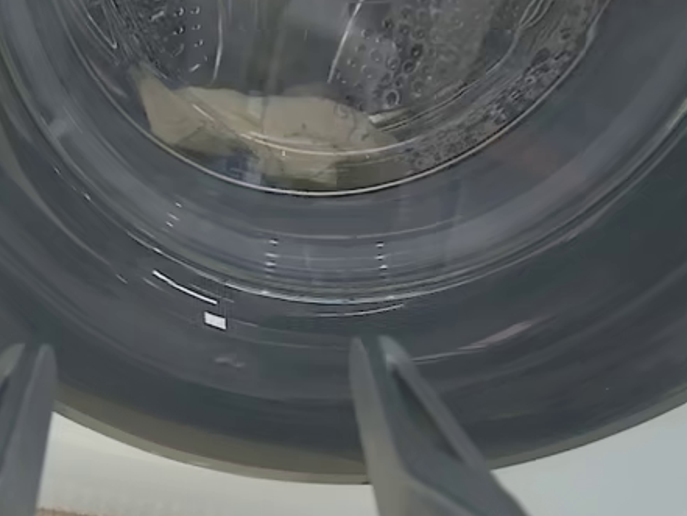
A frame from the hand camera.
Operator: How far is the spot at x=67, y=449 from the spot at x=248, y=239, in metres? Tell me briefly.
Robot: approx 0.158 m
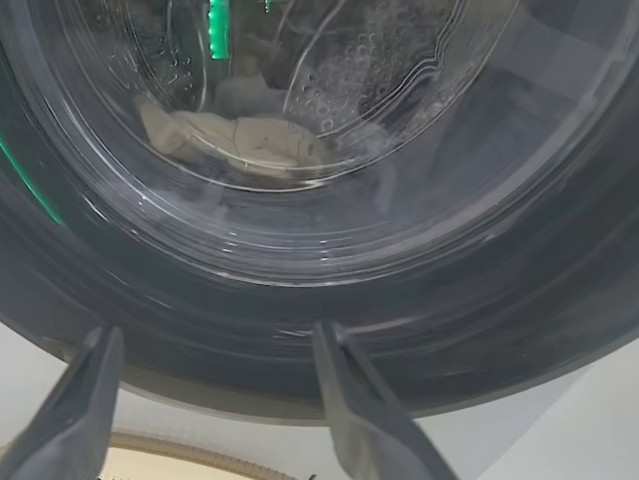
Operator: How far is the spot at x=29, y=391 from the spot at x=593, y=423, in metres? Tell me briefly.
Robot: approx 0.834 m
